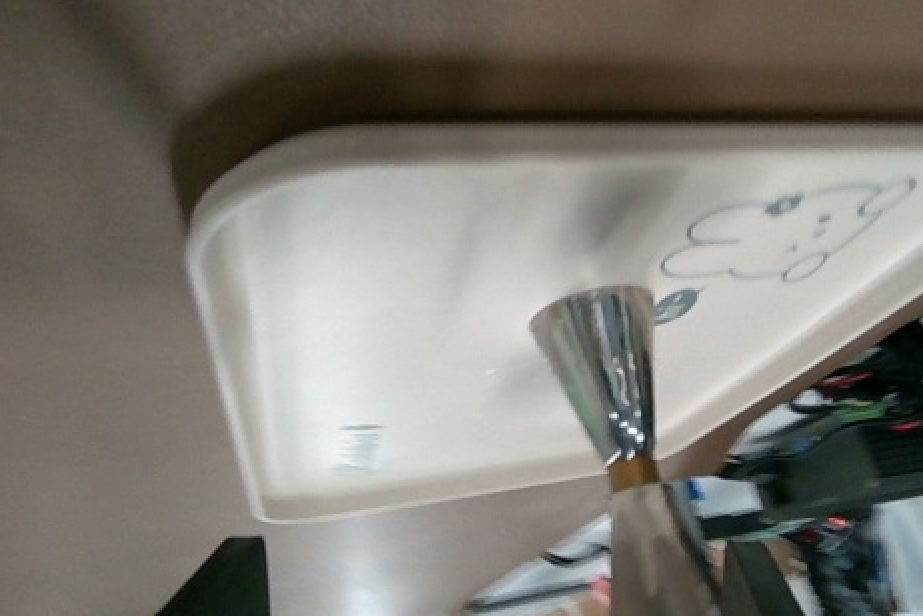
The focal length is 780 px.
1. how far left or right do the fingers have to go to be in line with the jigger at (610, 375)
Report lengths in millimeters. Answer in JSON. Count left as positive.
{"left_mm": -30}
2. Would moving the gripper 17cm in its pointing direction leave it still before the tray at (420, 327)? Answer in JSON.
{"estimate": false}
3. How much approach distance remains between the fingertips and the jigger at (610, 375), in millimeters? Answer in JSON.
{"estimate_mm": 74}
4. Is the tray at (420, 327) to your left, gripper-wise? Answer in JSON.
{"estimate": true}
